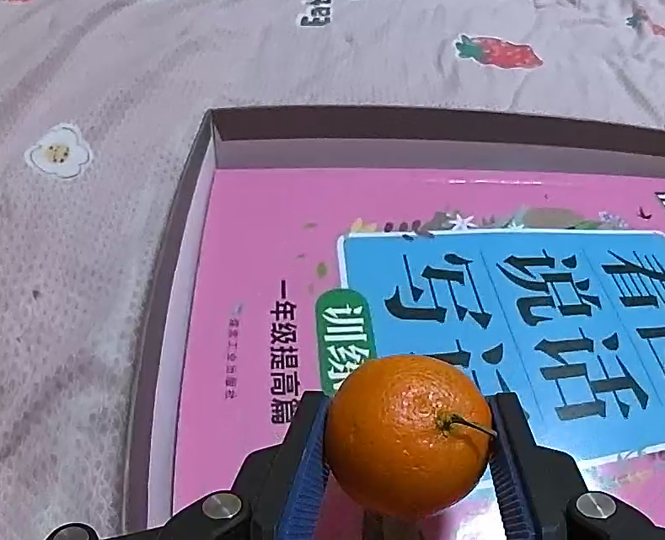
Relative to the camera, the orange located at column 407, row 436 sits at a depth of 4 in.
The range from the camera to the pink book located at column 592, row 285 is 8 in.
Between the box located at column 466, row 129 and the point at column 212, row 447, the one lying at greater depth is the box located at column 466, row 129.
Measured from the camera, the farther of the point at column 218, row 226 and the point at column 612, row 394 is the point at column 218, row 226.
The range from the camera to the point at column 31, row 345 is 7 in.
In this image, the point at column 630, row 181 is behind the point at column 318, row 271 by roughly 2 in.
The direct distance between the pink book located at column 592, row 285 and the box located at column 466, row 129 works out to 4 in.
